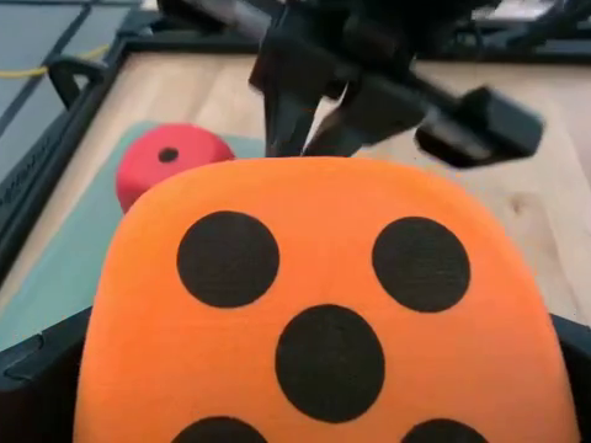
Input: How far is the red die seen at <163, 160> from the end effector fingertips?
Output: 0.228 m.
